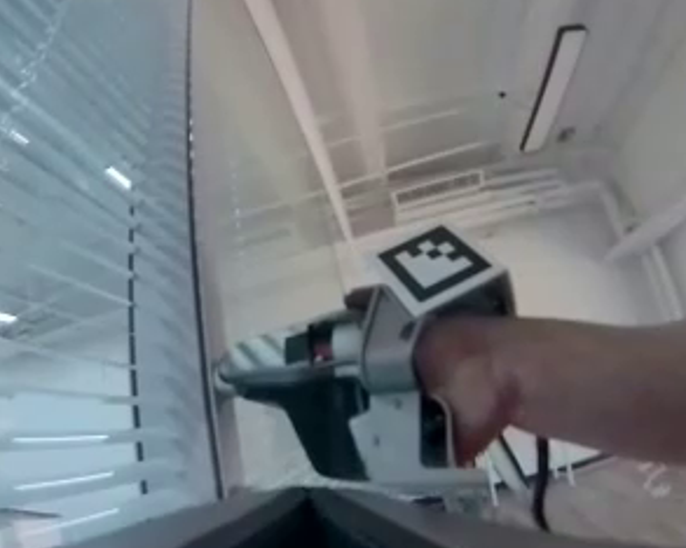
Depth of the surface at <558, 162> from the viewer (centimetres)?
368.4 cm

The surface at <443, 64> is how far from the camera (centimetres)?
269.7 cm

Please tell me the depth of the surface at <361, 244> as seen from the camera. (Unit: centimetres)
367.2 cm

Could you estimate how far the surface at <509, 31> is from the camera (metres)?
2.463 m

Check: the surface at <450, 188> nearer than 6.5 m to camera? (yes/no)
yes

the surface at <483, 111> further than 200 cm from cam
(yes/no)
yes

